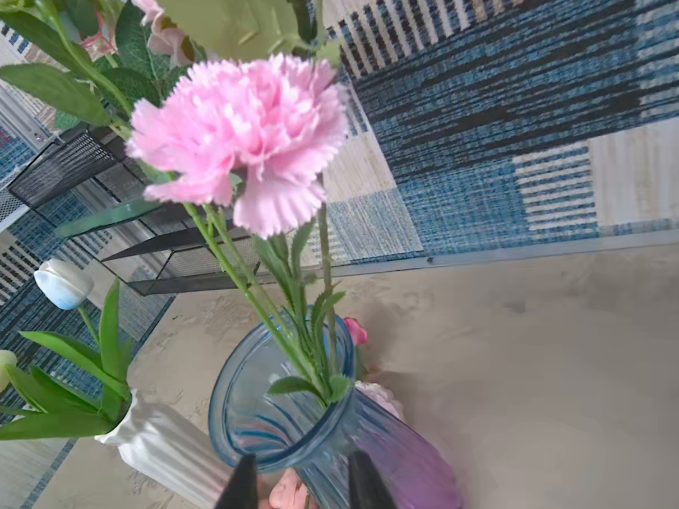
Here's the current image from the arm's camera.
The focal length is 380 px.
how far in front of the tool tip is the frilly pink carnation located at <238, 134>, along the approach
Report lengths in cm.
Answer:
It's 4.9 cm.
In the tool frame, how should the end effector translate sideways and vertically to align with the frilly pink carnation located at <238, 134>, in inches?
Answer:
You'd move 0.8 in to the left and 2.8 in up.
